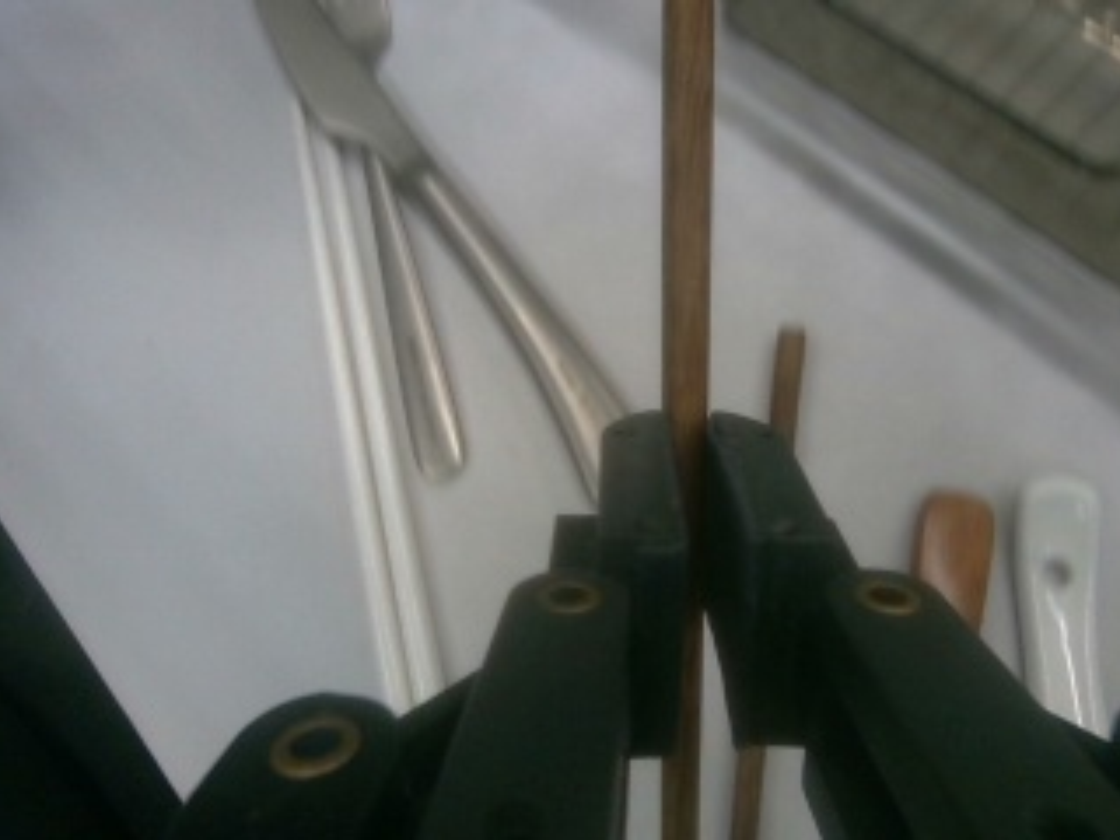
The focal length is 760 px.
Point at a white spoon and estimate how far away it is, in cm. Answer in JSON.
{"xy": [1058, 586], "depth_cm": 16.5}
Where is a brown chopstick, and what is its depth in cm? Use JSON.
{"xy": [684, 211], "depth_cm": 8.8}
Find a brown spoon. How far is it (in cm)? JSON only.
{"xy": [953, 554], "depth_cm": 16.6}
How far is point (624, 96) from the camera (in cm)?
21.5
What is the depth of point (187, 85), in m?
0.240
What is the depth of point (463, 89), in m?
0.224
